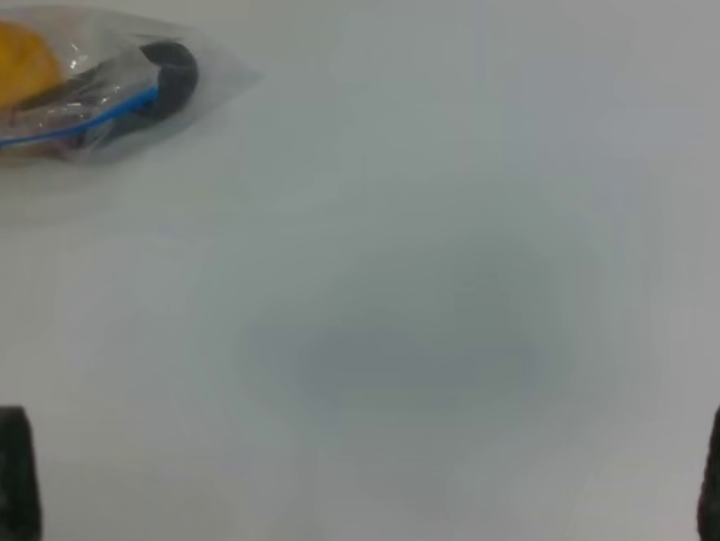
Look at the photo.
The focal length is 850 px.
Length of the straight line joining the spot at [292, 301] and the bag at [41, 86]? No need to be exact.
9 inches

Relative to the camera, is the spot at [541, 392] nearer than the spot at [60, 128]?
Yep

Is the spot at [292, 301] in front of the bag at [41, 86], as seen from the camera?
Yep

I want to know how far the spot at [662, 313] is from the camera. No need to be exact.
17 inches

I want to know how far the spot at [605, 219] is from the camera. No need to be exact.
19 inches

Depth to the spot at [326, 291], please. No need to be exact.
18 inches

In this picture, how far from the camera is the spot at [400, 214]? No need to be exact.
19 inches

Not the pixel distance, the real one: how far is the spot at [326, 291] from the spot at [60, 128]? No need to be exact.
8 inches

